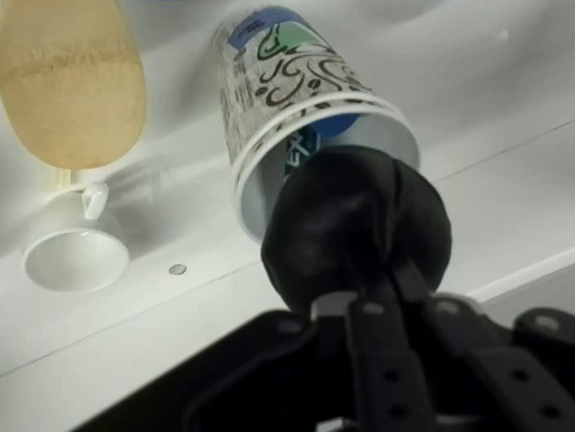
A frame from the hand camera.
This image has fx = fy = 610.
Depth estimate for the spot at (132, 102), please. I need it in cm. Digits only.
Answer: 26.4
Depth estimate for the white mug at (75, 258), please. I need it in cm. Digits only.
Answer: 38.9
Depth estimate for the cup at (288, 73), please. I need it in cm. Digits only.
Answer: 25.8
